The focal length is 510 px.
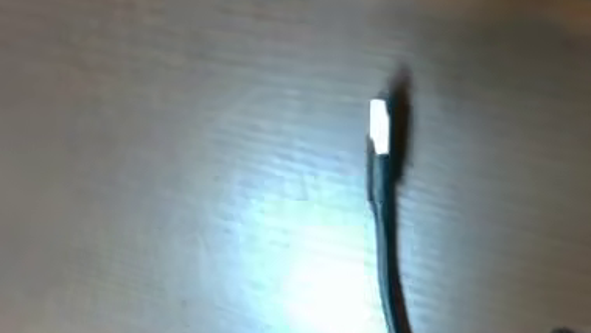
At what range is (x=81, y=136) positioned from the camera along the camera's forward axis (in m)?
0.204

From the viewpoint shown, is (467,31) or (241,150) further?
(241,150)

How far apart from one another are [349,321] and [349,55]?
99 mm

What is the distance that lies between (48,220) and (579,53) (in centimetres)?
20.9

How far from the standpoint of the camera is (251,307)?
7.99 inches

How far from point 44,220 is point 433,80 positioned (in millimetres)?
170

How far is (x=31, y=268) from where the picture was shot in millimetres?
236

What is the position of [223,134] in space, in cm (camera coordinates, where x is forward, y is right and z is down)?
(18.3, -2.5, -1.1)

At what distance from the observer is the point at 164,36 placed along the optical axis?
0.588 ft

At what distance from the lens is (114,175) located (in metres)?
0.205

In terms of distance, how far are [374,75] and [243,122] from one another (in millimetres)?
49

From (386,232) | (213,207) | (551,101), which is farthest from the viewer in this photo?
(213,207)

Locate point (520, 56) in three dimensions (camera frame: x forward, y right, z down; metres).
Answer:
(0.142, 0.065, -0.032)

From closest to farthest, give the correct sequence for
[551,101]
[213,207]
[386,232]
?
1. [551,101]
2. [386,232]
3. [213,207]

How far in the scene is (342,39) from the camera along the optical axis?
0.520 feet

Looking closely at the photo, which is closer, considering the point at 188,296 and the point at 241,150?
the point at 241,150

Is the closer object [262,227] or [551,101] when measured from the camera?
[551,101]

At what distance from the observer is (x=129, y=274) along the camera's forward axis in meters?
0.218

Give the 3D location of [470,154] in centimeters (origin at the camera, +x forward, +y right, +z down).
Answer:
(15.5, 5.6, -0.4)

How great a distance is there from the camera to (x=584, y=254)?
0.152m

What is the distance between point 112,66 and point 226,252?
7.8 centimetres

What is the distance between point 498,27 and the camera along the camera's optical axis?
0.466 ft

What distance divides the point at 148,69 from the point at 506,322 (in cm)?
15.4
